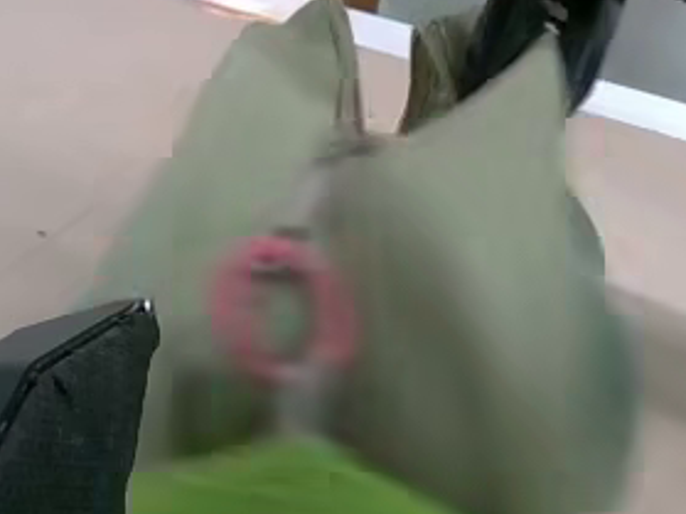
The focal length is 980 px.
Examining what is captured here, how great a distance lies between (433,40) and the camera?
0.922 feet

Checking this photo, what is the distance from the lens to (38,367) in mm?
79

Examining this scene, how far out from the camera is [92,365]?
3.49 inches

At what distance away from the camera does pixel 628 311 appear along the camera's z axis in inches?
19.14
